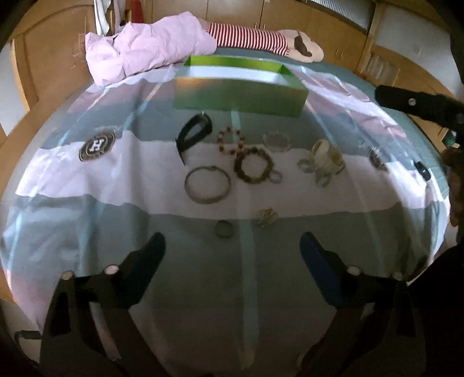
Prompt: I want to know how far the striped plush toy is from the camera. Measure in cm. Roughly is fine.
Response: roughly 81 cm

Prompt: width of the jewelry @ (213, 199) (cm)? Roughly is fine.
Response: roughly 6 cm

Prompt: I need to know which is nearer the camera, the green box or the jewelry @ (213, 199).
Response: the jewelry

